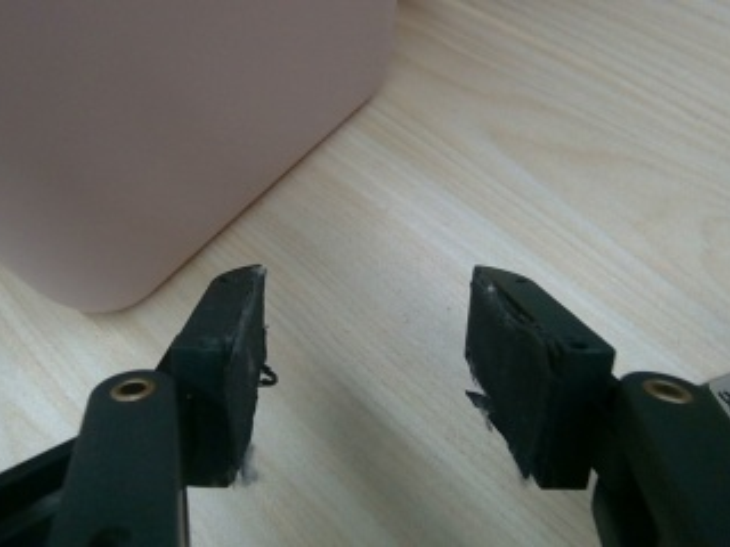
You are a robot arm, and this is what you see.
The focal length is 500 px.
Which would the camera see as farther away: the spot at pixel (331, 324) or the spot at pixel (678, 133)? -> The spot at pixel (678, 133).
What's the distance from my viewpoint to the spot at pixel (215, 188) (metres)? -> Approx. 0.142 m.
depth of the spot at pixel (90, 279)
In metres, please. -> Approx. 0.124 m.
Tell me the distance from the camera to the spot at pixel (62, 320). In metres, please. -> Approx. 0.144 m.
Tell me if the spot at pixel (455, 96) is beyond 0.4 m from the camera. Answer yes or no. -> No.
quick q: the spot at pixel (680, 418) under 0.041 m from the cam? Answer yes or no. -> No.
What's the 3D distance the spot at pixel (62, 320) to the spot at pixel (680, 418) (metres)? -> Approx. 0.153 m.
